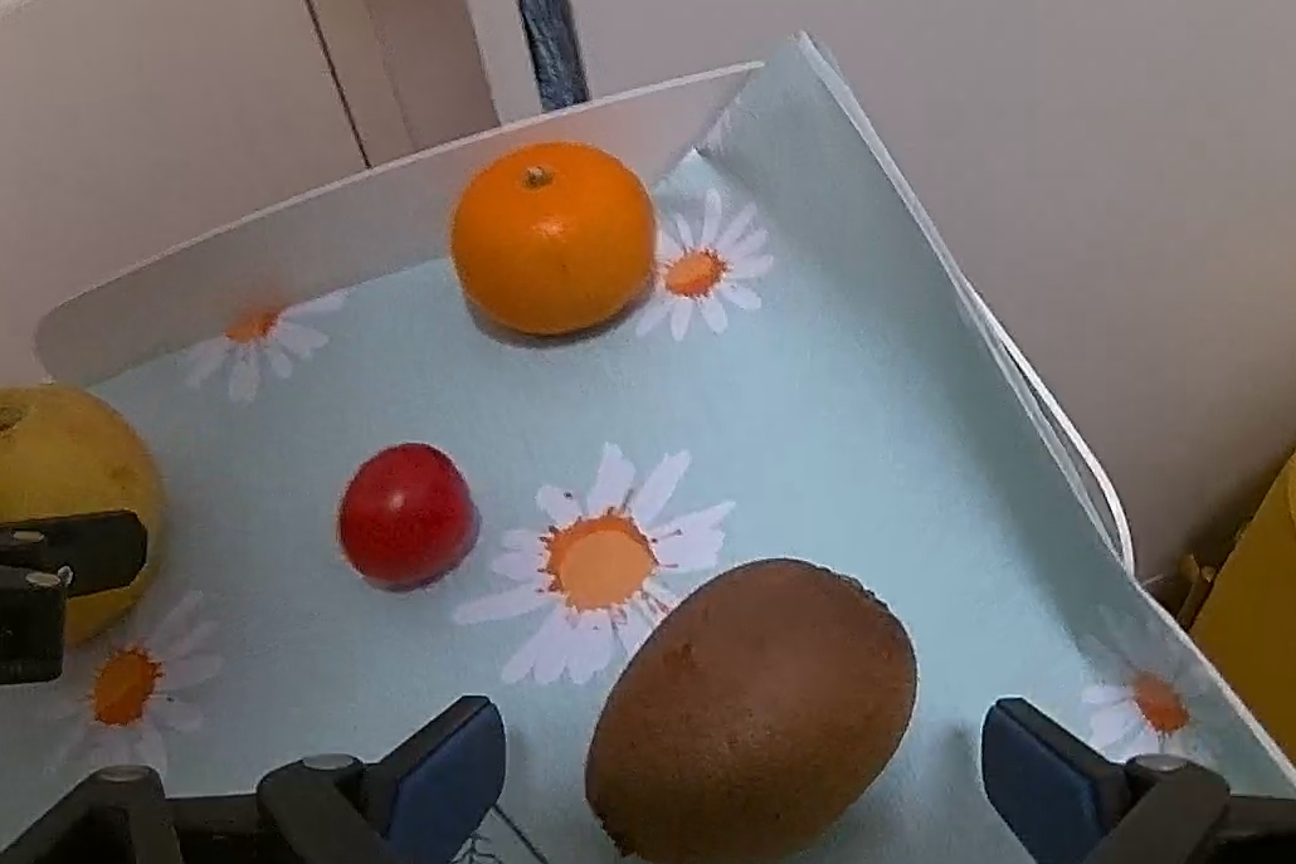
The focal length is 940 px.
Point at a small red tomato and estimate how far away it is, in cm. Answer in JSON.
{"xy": [407, 515], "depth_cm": 20.5}
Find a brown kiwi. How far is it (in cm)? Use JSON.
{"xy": [753, 731], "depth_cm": 15.6}
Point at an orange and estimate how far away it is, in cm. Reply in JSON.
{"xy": [555, 238], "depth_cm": 24.3}
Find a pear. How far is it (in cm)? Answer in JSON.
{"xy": [48, 498], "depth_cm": 18.7}
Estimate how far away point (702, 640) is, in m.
0.166
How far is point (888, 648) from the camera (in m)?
0.169
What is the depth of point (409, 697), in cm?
20.3
